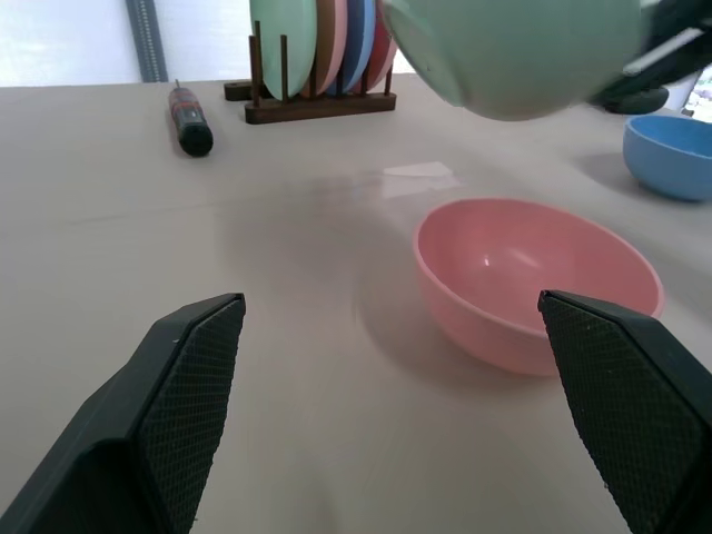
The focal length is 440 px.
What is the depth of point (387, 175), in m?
0.466
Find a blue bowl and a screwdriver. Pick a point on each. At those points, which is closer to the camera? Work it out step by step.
Blue bowl: at (671, 156), depth: about 42.0 cm
Screwdriver: at (189, 118), depth: about 47.5 cm
Depths: 42.0 < 47.5
Closer to the camera: blue bowl
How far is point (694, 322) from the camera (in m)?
0.293
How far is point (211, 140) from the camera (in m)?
0.478
